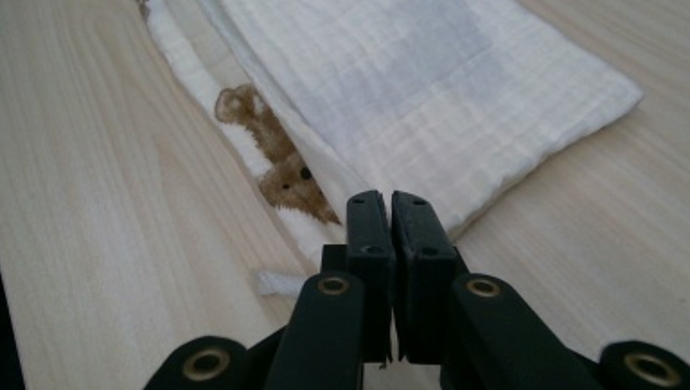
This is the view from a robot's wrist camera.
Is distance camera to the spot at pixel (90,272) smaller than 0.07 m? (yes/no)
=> No
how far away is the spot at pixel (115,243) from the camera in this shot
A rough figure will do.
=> It's about 14 cm away.
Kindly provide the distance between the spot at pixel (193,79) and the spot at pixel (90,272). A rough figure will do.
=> Approximately 9 cm.
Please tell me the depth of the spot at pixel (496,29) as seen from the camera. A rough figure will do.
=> The depth is 18 cm.
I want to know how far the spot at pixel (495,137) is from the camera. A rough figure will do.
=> About 15 cm.
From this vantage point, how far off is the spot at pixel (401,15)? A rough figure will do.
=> That's 19 cm.
